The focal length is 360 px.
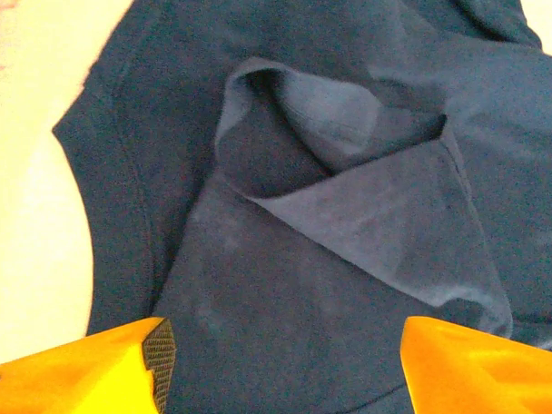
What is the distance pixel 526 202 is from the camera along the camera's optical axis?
22.8 centimetres

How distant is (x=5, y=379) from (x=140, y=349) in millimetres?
23

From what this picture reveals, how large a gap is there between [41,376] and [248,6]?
16.7 centimetres

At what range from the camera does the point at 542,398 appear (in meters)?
0.057

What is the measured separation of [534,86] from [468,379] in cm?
24.0

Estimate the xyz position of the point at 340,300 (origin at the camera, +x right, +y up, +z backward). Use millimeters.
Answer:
(34, -50, -188)

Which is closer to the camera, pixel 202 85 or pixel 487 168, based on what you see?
pixel 202 85

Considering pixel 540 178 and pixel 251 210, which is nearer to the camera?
pixel 251 210

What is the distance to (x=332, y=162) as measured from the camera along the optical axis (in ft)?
0.604

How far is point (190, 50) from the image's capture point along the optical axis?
0.162 metres

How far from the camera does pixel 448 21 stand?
0.673 feet

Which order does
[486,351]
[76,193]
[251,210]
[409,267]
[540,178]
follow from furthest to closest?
[540,178] > [409,267] > [251,210] > [76,193] > [486,351]

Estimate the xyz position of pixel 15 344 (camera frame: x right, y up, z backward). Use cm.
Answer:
(-10.4, -5.5, -14.4)

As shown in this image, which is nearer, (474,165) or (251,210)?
(251,210)

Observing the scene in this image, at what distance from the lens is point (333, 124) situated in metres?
0.184

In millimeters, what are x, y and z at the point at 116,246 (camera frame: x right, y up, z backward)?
(-69, -17, -154)

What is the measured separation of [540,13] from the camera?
0.747 feet

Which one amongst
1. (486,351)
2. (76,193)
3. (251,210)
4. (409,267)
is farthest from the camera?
(409,267)

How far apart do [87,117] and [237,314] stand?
110 millimetres

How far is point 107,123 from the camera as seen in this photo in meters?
0.152

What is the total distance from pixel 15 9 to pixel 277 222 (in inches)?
5.49

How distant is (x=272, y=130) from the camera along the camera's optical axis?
0.574 feet

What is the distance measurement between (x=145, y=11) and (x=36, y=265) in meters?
0.117
